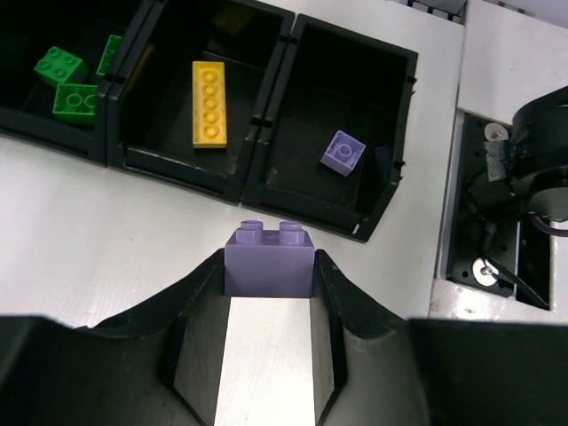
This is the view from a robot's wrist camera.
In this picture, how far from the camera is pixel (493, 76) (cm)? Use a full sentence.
In this image, the depth of pixel (493, 76) is roughly 42.3 centimetres.
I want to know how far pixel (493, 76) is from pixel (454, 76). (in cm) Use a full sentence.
Pixel (493, 76) and pixel (454, 76) are 4.9 centimetres apart.
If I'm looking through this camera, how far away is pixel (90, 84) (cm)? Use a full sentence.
From the viewpoint of this photo, pixel (90, 84) is 34.4 centimetres away.
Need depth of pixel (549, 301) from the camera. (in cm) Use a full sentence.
The camera is separated from pixel (549, 301) by 35.0 centimetres.
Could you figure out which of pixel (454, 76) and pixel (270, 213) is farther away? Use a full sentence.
Between pixel (454, 76) and pixel (270, 213), the more distant from the lens is pixel (454, 76).
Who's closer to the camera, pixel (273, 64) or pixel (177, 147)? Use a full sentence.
Between pixel (273, 64) and pixel (177, 147), the one closer to the camera is pixel (273, 64).
